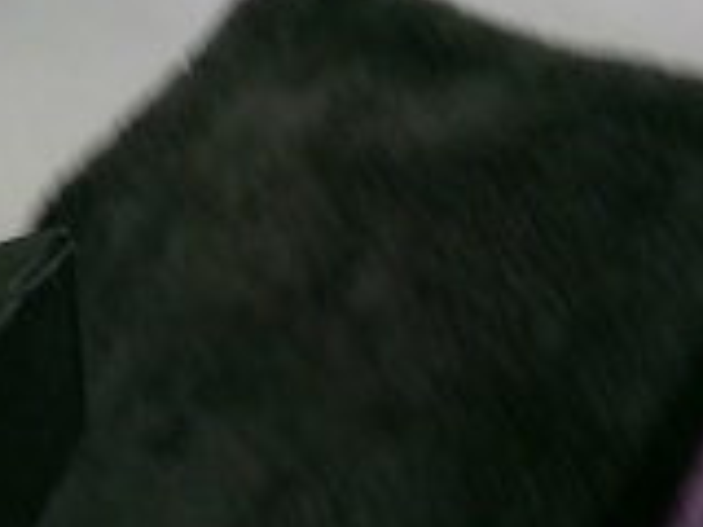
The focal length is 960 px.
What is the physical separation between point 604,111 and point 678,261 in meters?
0.04

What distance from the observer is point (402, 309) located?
0.18 metres

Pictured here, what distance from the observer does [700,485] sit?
149 millimetres

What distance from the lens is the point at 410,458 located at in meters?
0.16

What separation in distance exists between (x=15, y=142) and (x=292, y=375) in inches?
4.38

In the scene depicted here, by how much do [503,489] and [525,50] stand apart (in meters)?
0.10

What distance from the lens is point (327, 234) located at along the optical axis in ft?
0.62

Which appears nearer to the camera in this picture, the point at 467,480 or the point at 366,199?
the point at 467,480

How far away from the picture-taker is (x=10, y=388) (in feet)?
0.26

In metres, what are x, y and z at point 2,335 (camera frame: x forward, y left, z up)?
(0.077, 0.028, -0.006)

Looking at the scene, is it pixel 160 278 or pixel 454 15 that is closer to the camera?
pixel 160 278

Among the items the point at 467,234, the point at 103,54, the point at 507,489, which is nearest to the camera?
the point at 507,489

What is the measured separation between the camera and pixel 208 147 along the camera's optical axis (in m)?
0.21

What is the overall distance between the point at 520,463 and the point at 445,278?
0.124 ft

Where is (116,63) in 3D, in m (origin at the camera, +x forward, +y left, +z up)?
(0.250, 0.062, 0.053)

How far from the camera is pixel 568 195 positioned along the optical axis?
0.18 metres

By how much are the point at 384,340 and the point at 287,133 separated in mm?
57

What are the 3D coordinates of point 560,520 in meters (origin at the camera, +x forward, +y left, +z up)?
(0.150, -0.032, -0.040)

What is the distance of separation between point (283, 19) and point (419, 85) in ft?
0.14

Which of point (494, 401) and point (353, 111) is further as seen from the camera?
point (353, 111)

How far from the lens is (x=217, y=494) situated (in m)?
0.16

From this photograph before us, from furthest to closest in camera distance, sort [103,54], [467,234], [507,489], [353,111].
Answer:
[103,54]
[353,111]
[467,234]
[507,489]

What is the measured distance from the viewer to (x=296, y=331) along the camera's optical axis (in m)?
0.18
